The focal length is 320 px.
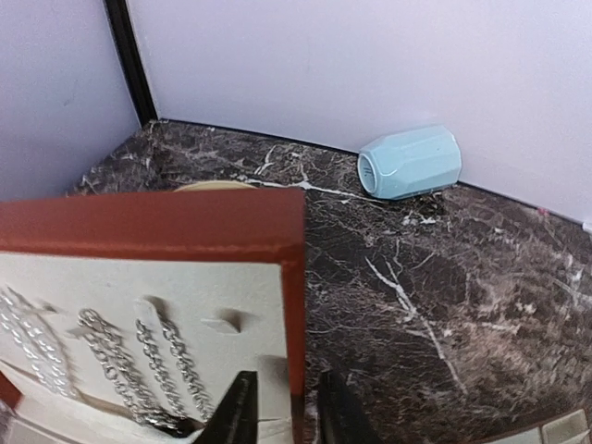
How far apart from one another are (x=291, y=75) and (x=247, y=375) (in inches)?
16.62

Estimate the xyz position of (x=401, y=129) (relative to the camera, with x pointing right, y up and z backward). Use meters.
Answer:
(0.158, 0.130, -0.408)

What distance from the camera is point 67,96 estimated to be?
16.53 inches

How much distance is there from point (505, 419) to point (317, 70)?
0.456 m

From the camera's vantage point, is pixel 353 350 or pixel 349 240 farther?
pixel 349 240

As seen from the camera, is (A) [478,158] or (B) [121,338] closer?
(B) [121,338]

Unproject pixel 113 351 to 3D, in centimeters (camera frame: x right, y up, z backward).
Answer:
(-6.6, -4.8, -10.1)

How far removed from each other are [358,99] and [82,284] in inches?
16.06

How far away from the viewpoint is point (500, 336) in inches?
9.73

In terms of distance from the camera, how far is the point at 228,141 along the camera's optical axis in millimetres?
485

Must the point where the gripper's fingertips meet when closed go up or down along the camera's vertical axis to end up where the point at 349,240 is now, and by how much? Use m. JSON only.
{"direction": "up", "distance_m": 0.033}

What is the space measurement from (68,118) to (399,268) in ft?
1.827

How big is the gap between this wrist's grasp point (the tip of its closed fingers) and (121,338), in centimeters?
5.9

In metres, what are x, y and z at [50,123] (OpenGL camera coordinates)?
(-0.392, 0.164, -0.406)

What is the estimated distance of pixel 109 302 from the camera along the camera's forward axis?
0.085 m

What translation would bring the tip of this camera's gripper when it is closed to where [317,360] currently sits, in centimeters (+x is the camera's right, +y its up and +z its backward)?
(2.5, -6.5, -15.9)

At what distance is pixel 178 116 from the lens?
0.573m

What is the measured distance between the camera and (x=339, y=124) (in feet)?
1.463

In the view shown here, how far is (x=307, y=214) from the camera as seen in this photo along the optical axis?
14.52 inches

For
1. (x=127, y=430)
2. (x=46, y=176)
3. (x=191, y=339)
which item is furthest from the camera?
(x=46, y=176)

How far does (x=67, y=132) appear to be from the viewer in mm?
444

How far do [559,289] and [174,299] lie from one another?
0.398 meters

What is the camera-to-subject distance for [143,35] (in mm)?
465

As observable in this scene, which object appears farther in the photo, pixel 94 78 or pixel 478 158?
pixel 94 78

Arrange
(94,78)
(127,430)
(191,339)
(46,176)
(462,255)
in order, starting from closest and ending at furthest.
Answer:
(191,339), (127,430), (462,255), (46,176), (94,78)

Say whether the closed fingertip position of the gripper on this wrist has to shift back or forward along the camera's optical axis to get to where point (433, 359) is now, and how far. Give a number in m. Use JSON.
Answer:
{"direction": "forward", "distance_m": 0.149}

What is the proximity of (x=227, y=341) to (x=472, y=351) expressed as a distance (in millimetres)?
256
